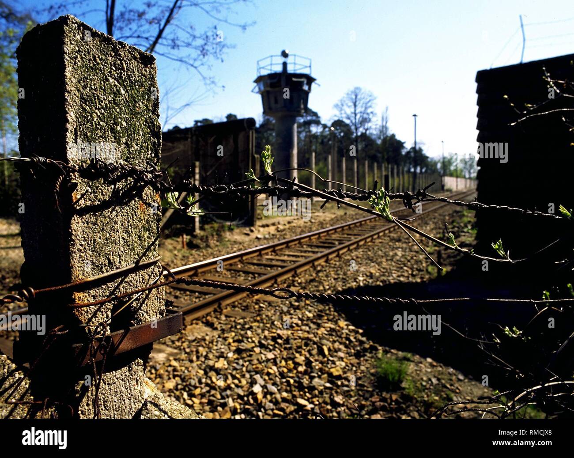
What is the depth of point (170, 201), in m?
1.399
